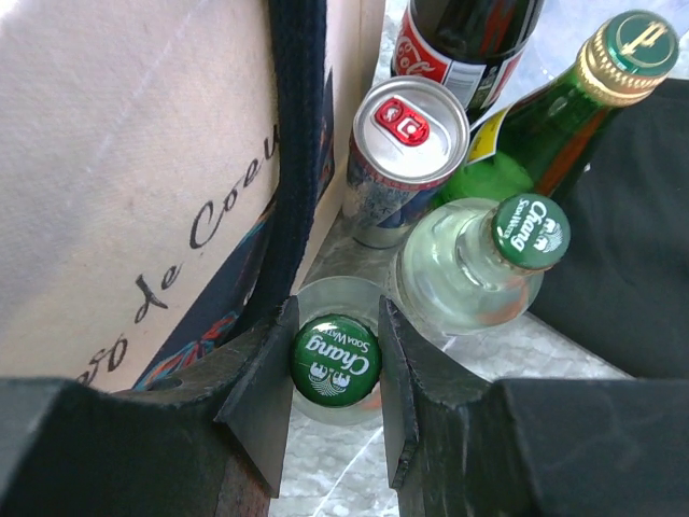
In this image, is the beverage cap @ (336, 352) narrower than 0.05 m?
yes
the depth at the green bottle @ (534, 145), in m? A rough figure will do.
about 0.19 m
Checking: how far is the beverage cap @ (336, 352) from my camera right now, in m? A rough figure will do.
about 0.12 m
